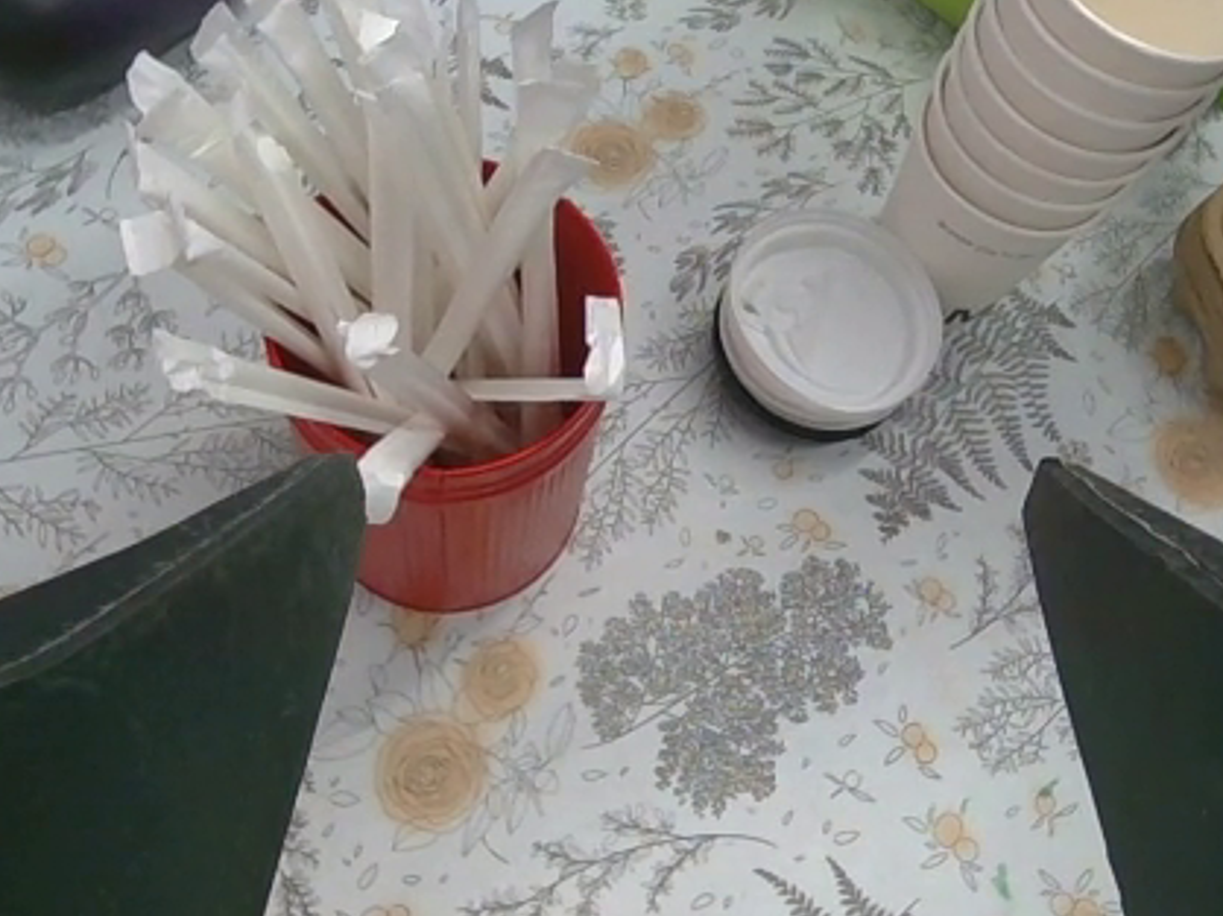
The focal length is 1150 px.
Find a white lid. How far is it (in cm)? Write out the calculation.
Position in the image: (829, 305)
Edges: (732, 273), (928, 371)
Size in the image = √((928 − 732)² + (371 − 273)²) = 219 px
Physical size ≈ 9.1 cm
Depth = focal length × physical size / size in the image = 1150 × 9.1 / 219 = 47.8 cm
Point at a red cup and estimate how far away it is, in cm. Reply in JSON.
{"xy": [478, 528], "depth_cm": 35.7}
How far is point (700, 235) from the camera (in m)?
0.55
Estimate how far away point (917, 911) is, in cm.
42.7
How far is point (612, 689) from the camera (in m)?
0.44
